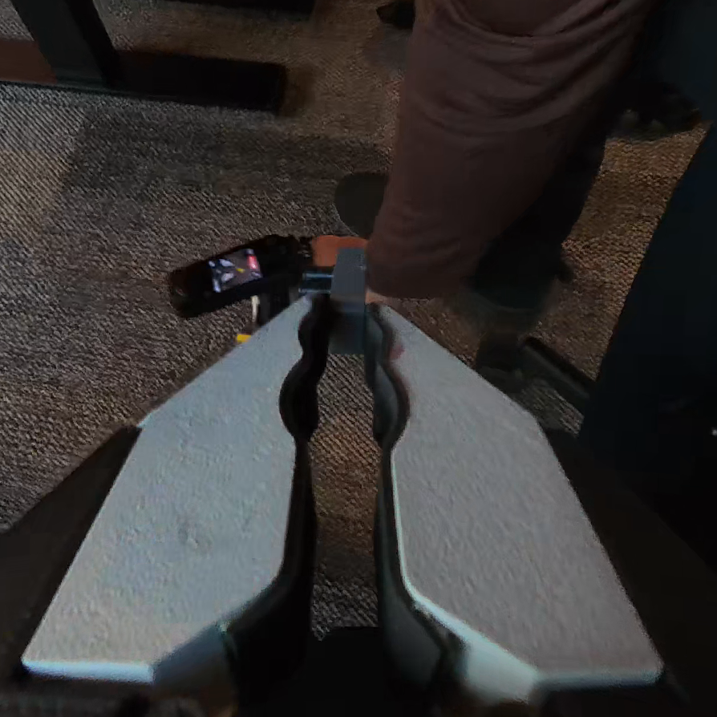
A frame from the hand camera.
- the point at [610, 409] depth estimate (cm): 34
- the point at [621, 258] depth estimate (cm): 80
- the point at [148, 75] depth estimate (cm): 91
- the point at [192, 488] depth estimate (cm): 8
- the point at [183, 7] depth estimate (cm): 99
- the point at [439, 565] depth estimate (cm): 7
